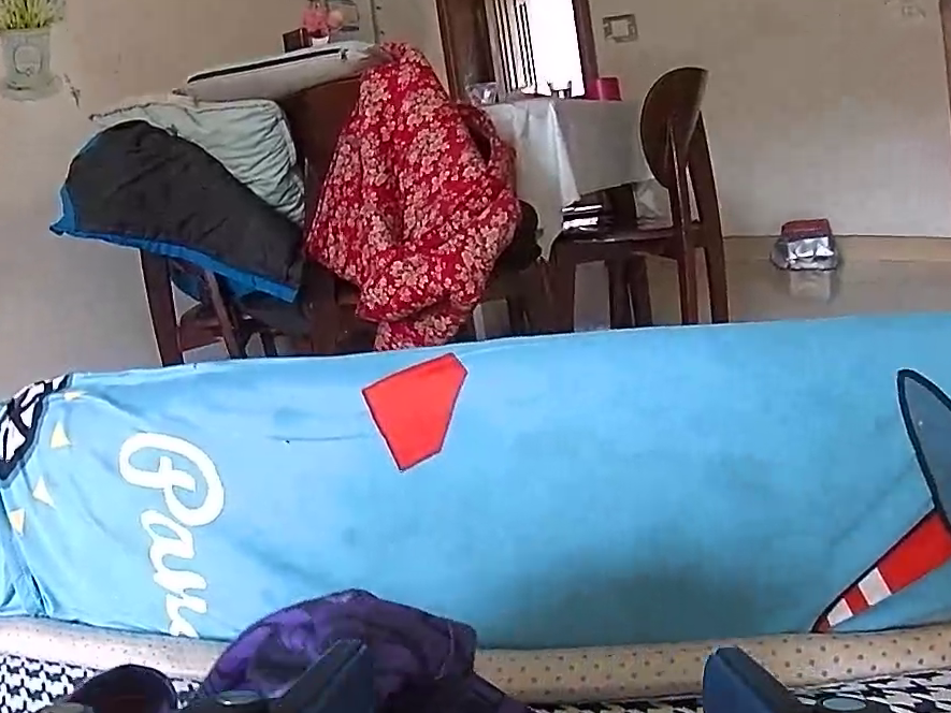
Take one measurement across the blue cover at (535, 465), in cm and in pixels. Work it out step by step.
True size ≈ 17.2 cm
Opposite edges: (528, 649), (541, 336)
Apparent size = √((541 - 528)² + (649 - 336)²) = 313 px
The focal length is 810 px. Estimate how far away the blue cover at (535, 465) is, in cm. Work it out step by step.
Distance from the camera = focal length × true size / apparent size = 810 × 17.2 / 313 = 44.5 cm
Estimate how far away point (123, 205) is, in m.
1.36
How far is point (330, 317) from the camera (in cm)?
145.2
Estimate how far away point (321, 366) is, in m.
0.47
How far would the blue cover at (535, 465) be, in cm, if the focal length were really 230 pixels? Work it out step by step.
Distance from the camera = focal length × true size / apparent size = 230 × 17.2 / 313 = 12.6 cm
